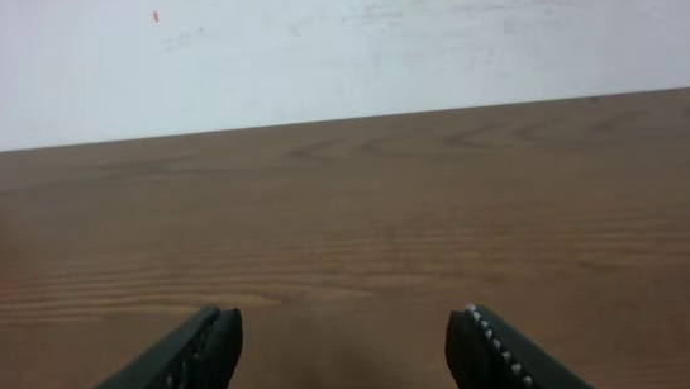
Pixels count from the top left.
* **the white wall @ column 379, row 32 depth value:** 0.555 m.
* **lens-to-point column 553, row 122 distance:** 0.531 m.
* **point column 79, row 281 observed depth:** 0.354 m.
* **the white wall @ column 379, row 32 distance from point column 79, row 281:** 0.452 m.
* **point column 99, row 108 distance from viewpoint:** 0.586 m.
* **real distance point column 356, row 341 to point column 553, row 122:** 0.412 m.
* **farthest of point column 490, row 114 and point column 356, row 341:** Point column 490, row 114.
